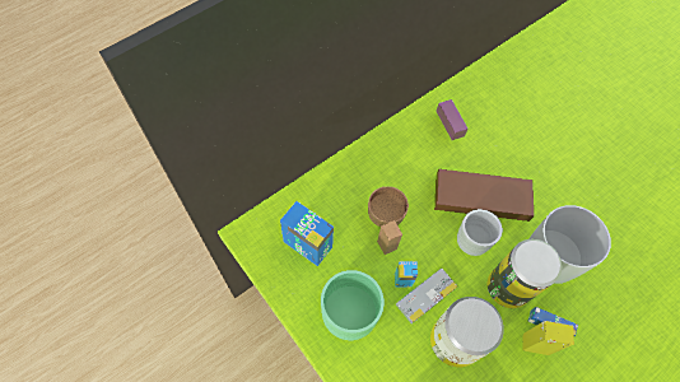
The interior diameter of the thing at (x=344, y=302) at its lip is 3 inches.
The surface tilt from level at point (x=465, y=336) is 0°.
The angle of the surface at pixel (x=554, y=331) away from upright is 90°.
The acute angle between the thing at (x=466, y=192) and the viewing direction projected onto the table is 87°.
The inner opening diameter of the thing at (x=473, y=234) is 2 inches.
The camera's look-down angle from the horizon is 64°.
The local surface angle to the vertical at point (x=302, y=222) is 90°.
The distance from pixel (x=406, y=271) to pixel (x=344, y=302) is 4 inches.
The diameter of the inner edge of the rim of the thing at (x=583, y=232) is 3 inches.
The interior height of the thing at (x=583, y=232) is 3 inches.
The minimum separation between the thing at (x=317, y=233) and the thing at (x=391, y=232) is 3 inches.
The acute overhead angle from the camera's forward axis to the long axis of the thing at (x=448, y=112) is 24°.
